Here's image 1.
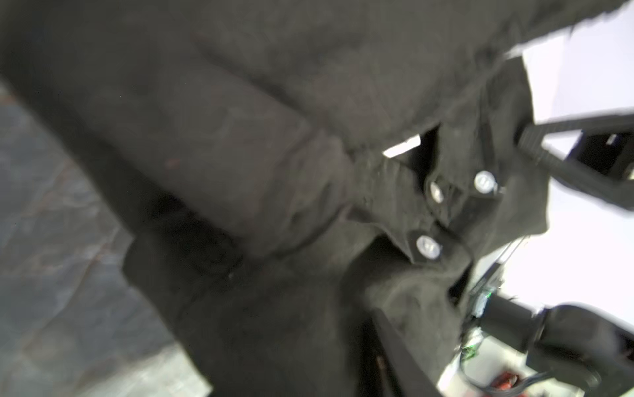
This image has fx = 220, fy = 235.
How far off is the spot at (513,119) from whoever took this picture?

It's 172 mm away.

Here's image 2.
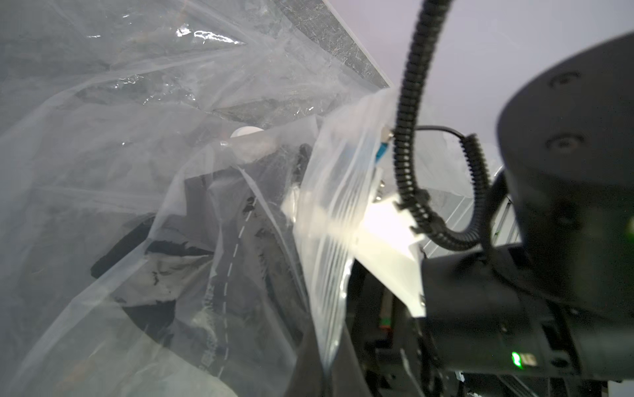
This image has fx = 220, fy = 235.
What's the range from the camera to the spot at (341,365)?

63 mm or so.

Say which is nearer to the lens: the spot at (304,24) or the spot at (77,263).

The spot at (77,263), I think.

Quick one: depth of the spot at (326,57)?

Looks like 386 mm.

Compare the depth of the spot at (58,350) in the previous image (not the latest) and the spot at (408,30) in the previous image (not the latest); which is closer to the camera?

That's the spot at (58,350) in the previous image (not the latest).

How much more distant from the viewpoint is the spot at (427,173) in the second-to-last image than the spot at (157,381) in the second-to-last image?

It's 57 mm farther away.

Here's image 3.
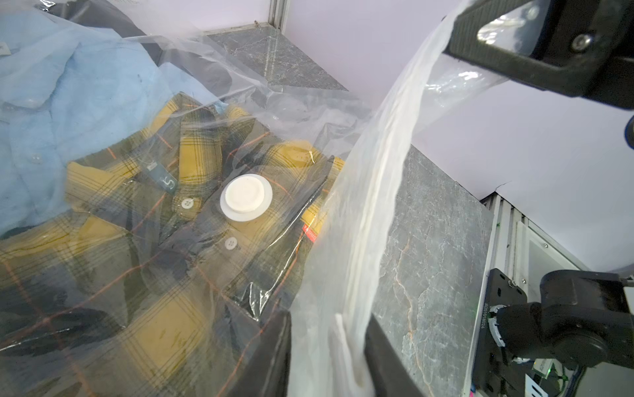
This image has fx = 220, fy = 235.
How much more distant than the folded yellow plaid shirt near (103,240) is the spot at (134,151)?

Roughly 36 mm.

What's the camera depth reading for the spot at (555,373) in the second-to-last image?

That's 86 mm.

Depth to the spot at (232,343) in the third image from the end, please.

Somewhere near 68 mm.

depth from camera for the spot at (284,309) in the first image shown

The spot at (284,309) in the first image shown sits about 75 mm away.

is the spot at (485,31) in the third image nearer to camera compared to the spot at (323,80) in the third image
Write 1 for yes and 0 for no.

1

